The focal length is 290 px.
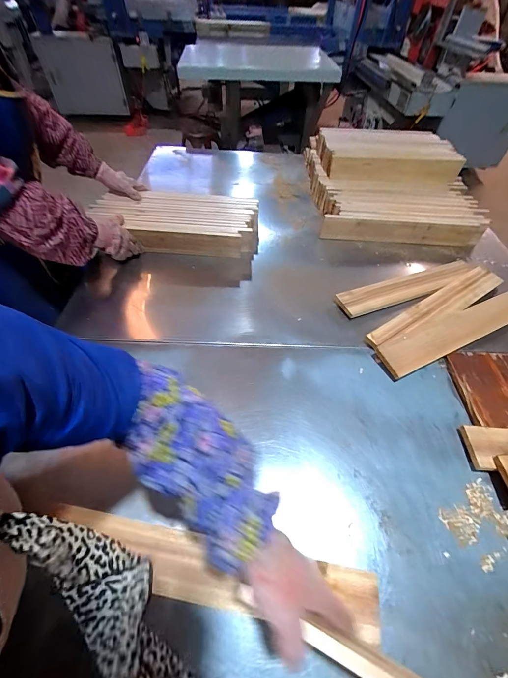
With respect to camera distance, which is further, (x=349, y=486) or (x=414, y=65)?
(x=414, y=65)

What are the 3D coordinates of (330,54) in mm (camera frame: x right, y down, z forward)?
(379, -1409, 1438)

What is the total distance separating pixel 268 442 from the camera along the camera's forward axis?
1.821 ft

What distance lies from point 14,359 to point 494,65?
2.820 meters

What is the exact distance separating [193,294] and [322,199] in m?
0.601

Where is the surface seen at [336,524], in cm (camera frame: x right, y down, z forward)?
(13.6, 30.5, 47.9)

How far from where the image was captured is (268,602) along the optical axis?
297 mm

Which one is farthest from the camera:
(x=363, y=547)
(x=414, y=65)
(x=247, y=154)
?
(x=414, y=65)

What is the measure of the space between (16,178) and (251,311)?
537 mm

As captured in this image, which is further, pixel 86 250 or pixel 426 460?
pixel 86 250

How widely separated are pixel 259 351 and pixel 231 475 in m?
0.366

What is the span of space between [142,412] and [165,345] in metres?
0.372

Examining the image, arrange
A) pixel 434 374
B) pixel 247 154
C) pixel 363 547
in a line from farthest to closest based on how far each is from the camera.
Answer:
pixel 247 154, pixel 434 374, pixel 363 547

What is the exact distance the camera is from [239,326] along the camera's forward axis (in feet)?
2.355

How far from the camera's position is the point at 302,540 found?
1.508 ft

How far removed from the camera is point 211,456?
0.338m

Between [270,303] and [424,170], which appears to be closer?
[270,303]

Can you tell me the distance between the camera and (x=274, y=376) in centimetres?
63.1

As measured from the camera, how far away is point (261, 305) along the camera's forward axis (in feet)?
2.530

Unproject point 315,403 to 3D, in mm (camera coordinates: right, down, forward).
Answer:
(128, 134, 601)

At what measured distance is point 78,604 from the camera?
217 millimetres

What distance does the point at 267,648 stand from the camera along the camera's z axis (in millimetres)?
392

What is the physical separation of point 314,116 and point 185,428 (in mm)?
1790
